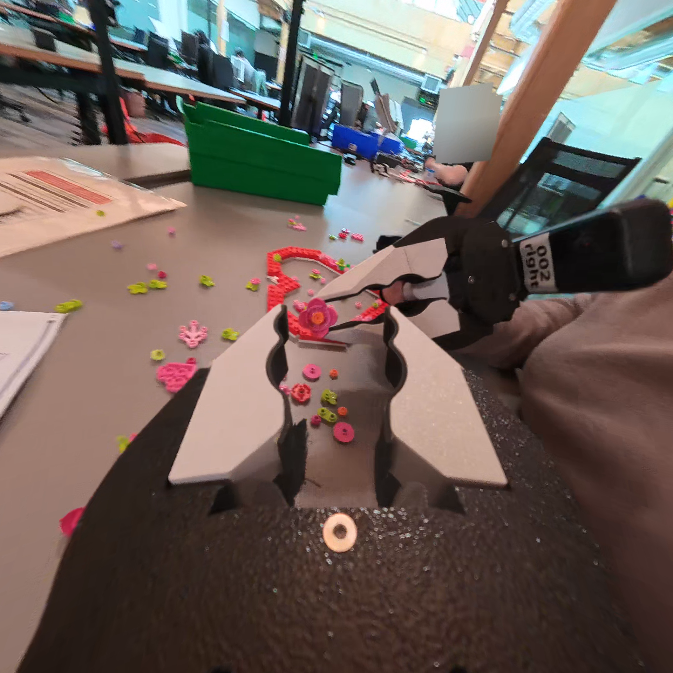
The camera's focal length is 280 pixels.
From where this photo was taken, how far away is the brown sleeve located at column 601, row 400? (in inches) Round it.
about 8 in

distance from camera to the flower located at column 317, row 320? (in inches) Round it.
about 7 in

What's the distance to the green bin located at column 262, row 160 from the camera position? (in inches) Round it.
about 20 in

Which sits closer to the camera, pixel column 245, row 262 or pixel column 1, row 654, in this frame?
pixel column 1, row 654

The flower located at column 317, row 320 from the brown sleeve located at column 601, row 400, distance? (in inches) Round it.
about 8 in

